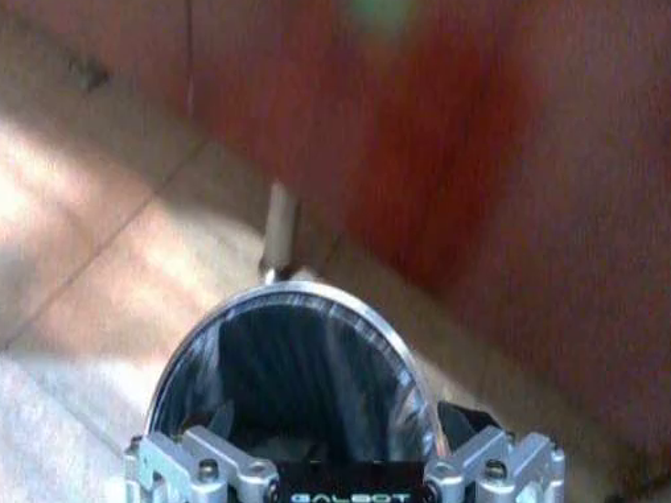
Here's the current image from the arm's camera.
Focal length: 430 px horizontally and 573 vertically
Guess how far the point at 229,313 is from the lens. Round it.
36 cm
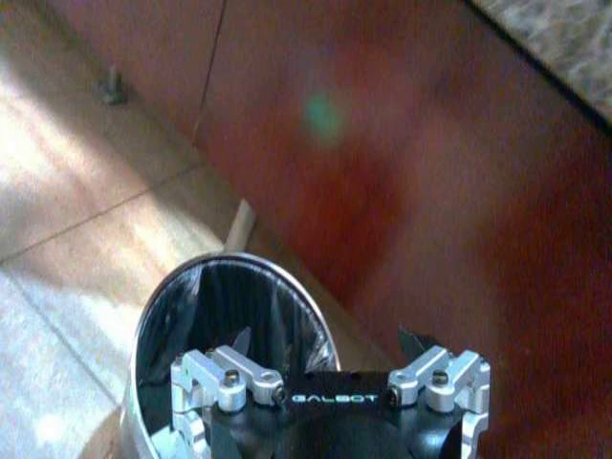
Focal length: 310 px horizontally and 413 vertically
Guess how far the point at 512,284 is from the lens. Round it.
43 cm
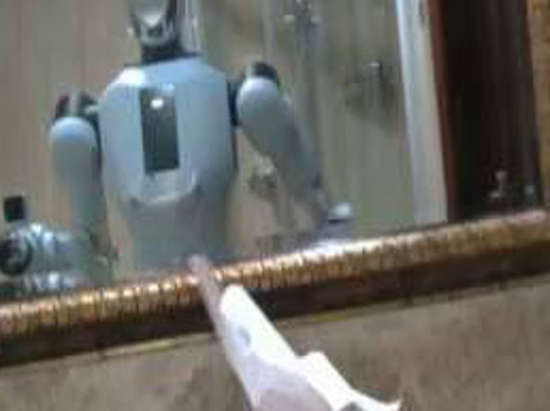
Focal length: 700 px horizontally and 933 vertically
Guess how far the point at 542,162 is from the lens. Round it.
64 cm
